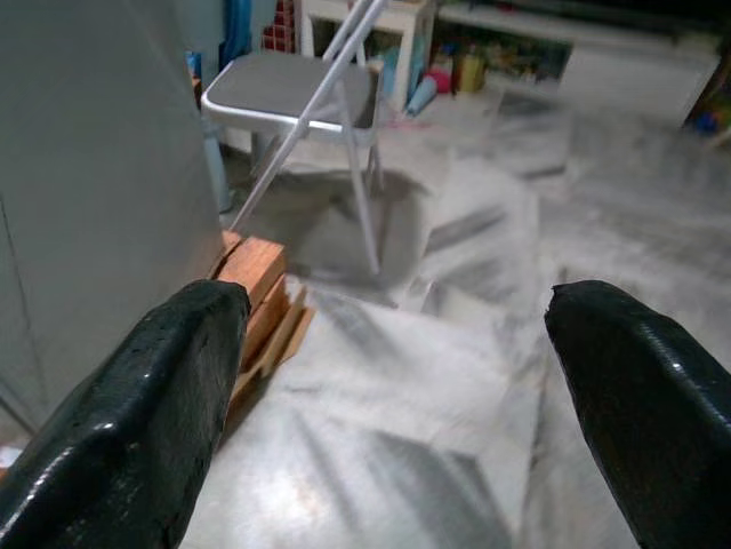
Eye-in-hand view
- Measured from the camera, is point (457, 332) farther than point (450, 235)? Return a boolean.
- false
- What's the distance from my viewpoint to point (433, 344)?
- roughly 102.3 cm
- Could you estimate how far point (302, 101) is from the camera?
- roughly 96.7 cm
